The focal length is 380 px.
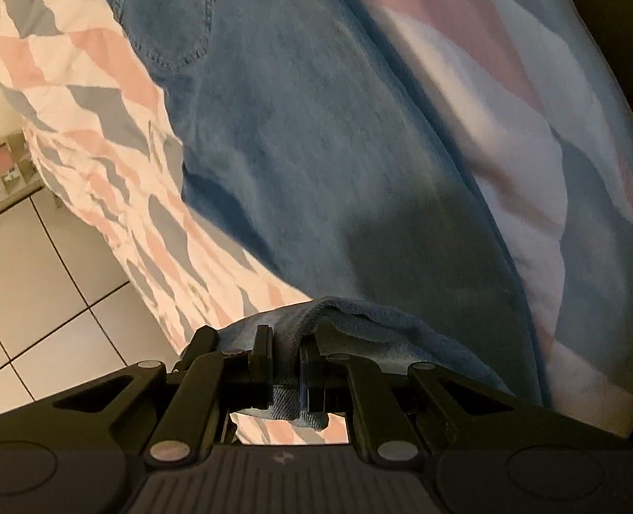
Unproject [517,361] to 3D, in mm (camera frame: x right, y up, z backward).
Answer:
(135, -69, -227)

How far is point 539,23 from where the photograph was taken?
0.13 m

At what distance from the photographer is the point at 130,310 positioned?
2.06 m

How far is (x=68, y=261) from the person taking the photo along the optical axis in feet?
6.30

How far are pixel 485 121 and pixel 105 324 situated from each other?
7.457 feet

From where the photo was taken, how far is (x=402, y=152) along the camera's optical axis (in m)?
0.20

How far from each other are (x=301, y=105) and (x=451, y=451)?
0.22 metres

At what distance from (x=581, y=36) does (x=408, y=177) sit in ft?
0.41

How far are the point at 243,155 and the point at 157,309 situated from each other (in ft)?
3.45

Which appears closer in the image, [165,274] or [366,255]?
[366,255]

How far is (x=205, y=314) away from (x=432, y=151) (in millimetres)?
702

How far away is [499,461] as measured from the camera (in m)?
0.05

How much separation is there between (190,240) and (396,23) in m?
0.53

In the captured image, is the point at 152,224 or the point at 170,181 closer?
the point at 170,181

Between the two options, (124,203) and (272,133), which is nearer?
(272,133)

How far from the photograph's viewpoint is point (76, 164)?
31.35 inches

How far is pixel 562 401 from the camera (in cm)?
22.2

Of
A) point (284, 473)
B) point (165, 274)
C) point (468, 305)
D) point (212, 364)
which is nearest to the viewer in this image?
point (284, 473)

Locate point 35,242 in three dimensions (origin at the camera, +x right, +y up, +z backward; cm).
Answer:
(-164.4, 8.4, -182.7)

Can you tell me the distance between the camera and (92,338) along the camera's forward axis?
1922 millimetres

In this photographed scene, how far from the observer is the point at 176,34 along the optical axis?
253 millimetres

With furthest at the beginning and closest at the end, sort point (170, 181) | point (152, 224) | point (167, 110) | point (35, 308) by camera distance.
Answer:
point (35, 308)
point (152, 224)
point (170, 181)
point (167, 110)

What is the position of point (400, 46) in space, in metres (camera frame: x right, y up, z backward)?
(0.045, 0.109, -0.176)
